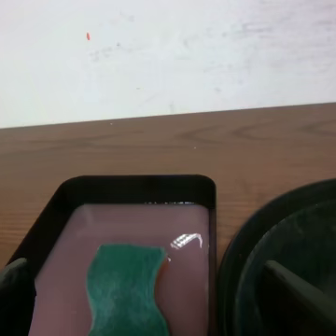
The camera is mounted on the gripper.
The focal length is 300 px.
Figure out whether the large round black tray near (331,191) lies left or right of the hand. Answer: right
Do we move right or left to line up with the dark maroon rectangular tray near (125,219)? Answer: left
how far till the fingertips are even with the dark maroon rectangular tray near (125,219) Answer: 23.0 centimeters
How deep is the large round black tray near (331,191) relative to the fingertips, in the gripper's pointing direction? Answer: 22.3 centimeters
